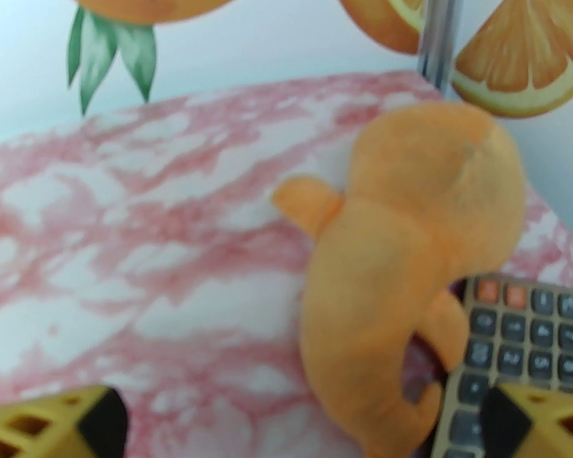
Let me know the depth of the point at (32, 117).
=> 0.407 m
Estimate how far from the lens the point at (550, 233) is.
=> 0.274 m
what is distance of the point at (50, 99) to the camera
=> 0.401 m
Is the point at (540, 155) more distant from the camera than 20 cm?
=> yes
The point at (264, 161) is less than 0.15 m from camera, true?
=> no
